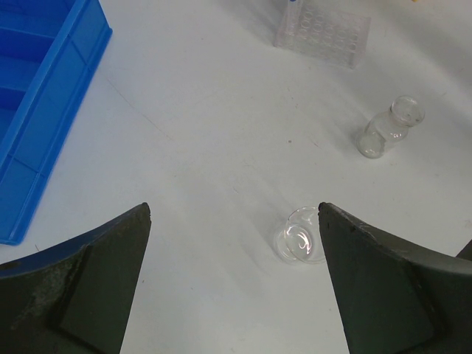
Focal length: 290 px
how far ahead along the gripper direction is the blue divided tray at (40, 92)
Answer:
About 19.1 centimeters
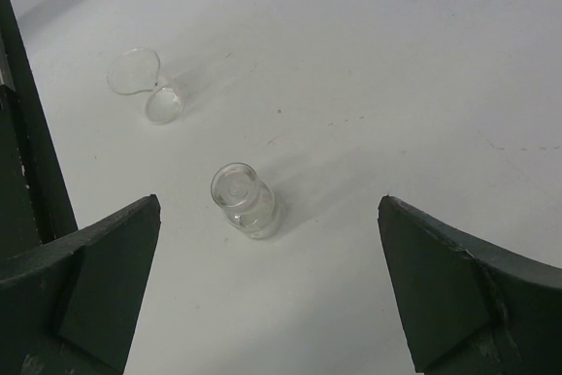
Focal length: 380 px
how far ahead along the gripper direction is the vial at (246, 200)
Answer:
About 7.4 centimeters
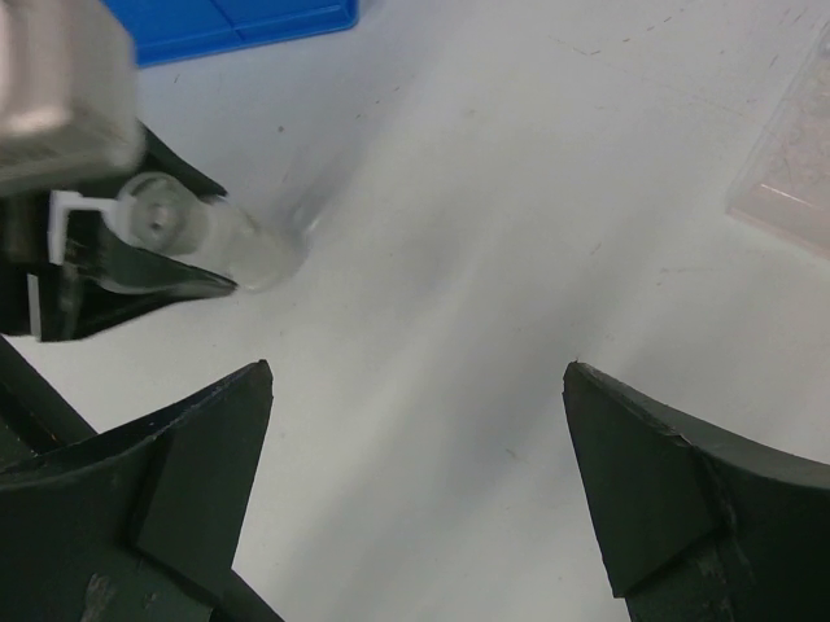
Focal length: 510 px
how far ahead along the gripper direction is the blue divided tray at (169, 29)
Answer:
About 29.1 centimeters
